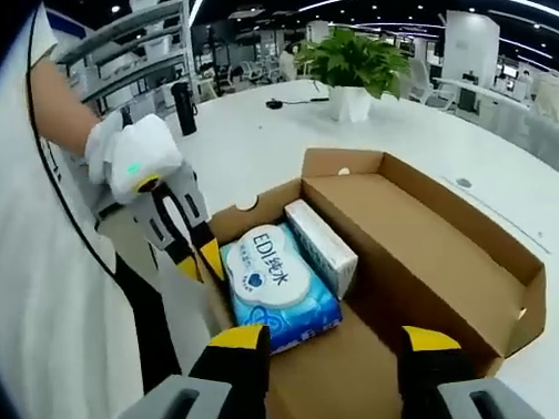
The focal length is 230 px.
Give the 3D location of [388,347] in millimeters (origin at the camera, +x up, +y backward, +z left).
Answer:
(-145, -194, -109)

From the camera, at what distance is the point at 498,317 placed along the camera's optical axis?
12.1cm

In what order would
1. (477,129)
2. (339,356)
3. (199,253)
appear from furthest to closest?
(477,129) → (199,253) → (339,356)

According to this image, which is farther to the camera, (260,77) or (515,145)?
(260,77)

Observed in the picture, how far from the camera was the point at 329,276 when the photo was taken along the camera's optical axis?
0.233 m

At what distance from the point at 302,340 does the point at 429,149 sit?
0.595 meters

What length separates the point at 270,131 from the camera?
73.8cm

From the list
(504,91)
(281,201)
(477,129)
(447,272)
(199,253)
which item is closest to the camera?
(447,272)

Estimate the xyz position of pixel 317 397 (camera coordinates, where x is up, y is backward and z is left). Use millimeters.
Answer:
(-180, -170, -27)

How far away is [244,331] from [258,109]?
106.4 centimetres

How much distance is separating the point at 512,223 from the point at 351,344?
399 mm

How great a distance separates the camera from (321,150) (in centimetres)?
29.8

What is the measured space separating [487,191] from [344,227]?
0.410m

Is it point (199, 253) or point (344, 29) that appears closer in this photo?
point (199, 253)

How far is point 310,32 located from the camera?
4428 mm

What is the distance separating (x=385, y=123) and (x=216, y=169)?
566 mm

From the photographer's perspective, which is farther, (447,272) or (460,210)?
(460,210)

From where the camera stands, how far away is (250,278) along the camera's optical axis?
224 millimetres

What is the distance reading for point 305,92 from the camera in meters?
1.240

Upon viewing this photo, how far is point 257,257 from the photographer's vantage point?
24.3cm

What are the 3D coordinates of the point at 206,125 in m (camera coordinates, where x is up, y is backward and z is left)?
(0.358, -0.934, 0.324)

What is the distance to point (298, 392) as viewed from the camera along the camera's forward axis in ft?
0.580

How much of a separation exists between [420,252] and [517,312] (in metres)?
0.132
